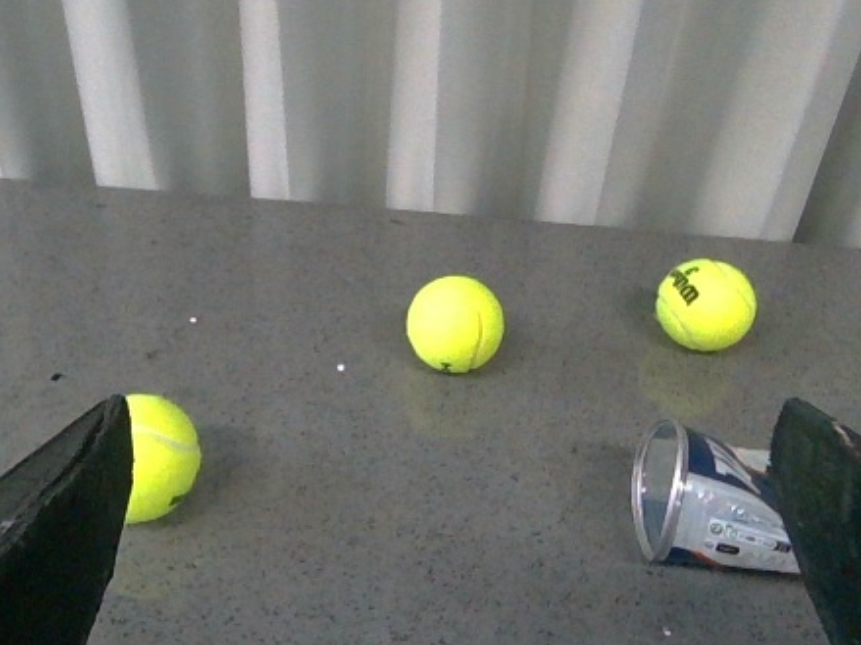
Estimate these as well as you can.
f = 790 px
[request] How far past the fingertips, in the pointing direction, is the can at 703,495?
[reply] The can at 703,495 is 7.9in ahead.
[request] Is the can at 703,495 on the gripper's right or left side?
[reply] Right, judging by the image.
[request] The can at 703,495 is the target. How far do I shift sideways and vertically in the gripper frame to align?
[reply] Shift 6.1in to the right and 8.8in down.
